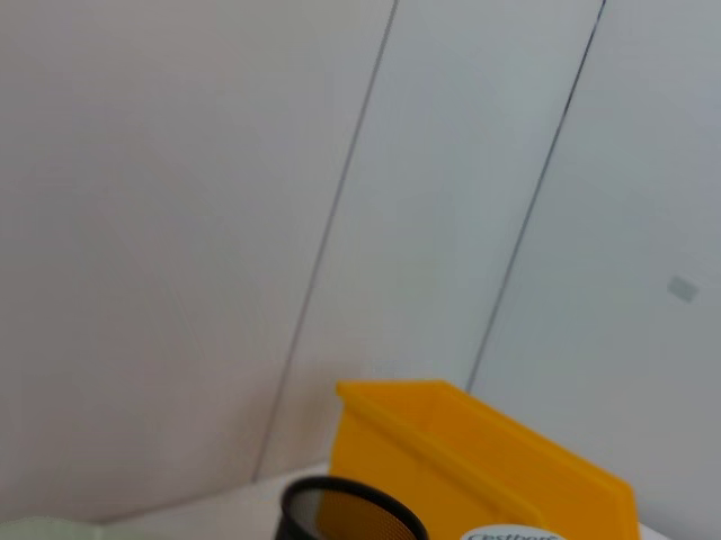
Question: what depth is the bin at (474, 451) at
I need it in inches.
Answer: From where the picture was taken, the bin at (474, 451) is about 22.8 in away.

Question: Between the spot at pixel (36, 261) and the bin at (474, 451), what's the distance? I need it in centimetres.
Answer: The 3D distance between the spot at pixel (36, 261) and the bin at (474, 451) comes to 37.5 cm.

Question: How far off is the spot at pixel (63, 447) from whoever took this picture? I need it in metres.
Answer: The z-distance from the camera to the spot at pixel (63, 447) is 0.427 m.

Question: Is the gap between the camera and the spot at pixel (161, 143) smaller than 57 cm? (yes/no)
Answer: Yes

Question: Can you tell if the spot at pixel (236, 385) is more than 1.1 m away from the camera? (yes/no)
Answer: No

